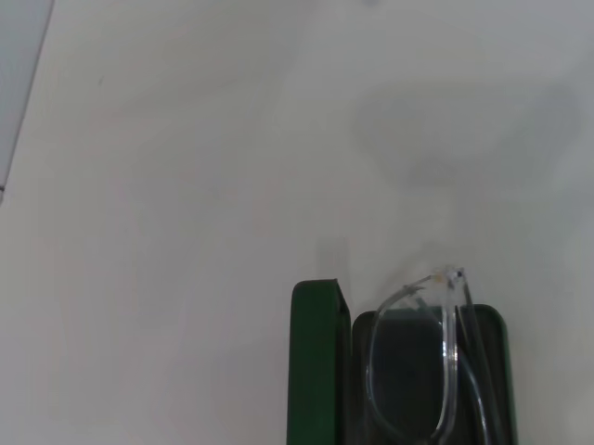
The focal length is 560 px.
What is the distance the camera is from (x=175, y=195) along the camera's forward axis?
1.159 ft

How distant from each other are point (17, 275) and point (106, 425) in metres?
0.14

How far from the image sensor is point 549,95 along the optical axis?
10.52 inches

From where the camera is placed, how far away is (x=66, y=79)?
0.44 meters

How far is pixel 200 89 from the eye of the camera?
0.37 metres

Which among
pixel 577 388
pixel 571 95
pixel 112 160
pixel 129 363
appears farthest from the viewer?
pixel 112 160

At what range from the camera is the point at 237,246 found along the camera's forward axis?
32.0 cm

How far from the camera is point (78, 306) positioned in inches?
14.13

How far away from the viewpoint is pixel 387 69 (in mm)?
313

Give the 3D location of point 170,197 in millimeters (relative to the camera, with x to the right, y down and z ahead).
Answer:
(-75, -17, 355)

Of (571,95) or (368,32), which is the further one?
(368,32)

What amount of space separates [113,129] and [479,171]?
9.97 inches

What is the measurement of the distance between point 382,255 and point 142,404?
15.6 cm

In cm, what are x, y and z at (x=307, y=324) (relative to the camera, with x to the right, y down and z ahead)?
(0.6, 3.8, 21.4)

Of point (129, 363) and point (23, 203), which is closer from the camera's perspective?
point (129, 363)

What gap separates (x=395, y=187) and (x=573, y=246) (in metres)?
0.09

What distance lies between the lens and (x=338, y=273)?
0.29m
